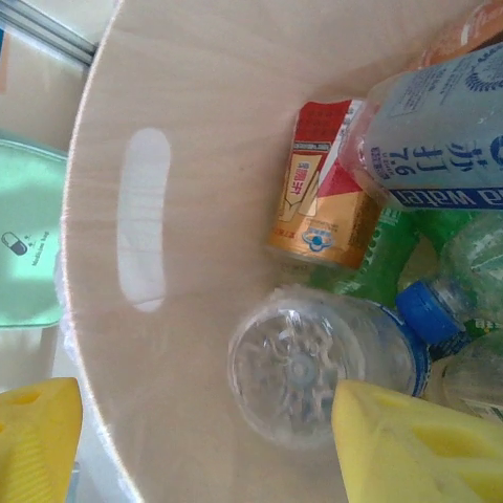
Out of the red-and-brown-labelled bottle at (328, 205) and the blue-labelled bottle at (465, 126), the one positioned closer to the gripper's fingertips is the blue-labelled bottle.
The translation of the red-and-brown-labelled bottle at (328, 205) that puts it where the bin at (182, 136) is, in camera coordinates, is 7.9 centimeters to the left, 3.3 centimeters up and 1.8 centimeters back.
